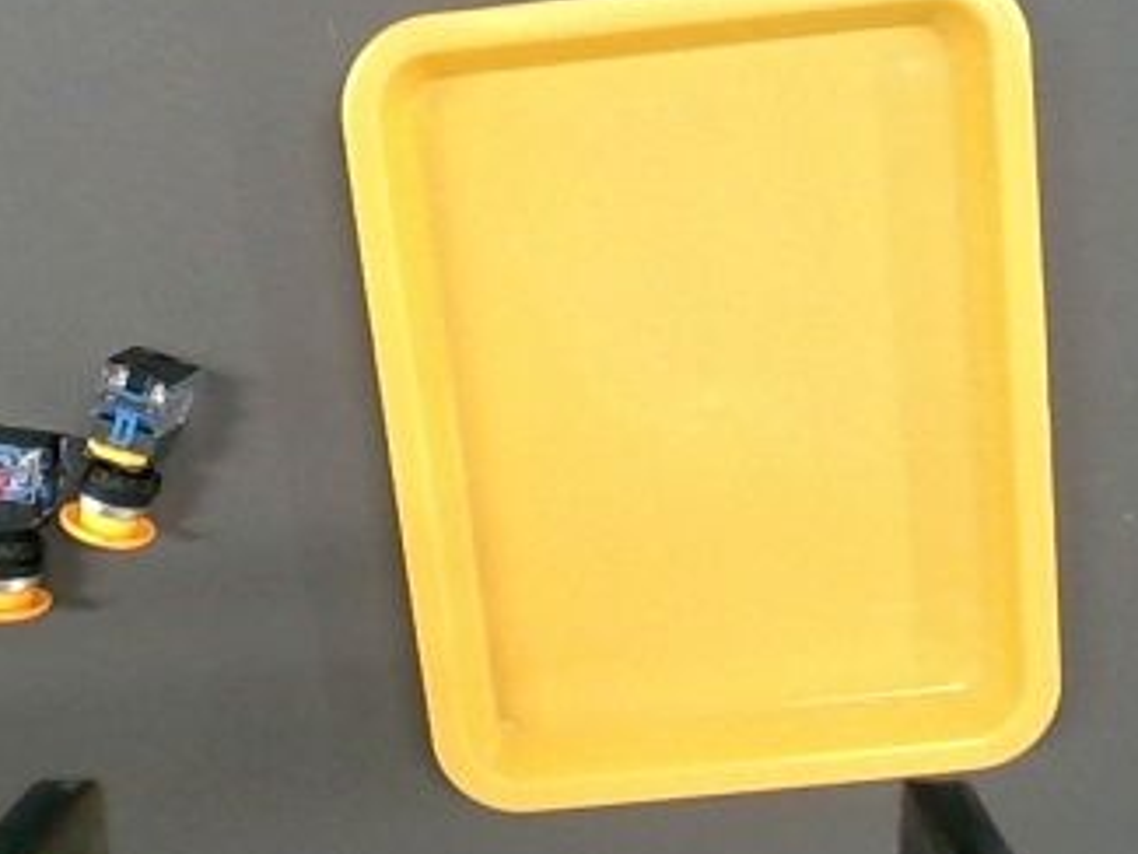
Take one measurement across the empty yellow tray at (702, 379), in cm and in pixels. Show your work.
Real span ≈ 26.8 cm
Edge pixels: (385, 423), (1047, 357)
Span in the image = √((1047 - 385)² + (423 - 357)²) = 665 px
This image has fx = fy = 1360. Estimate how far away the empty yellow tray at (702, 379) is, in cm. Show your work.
Depth = focal length × real span / span in the image = 1360 × 26.8 / 665 = 54.8 cm
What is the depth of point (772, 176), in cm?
55.4
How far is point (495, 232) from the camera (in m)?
0.562
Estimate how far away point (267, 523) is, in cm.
59.2
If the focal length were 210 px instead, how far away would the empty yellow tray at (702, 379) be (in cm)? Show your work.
Depth = focal length × real span / span in the image = 210 × 26.8 / 665 = 8.5 cm
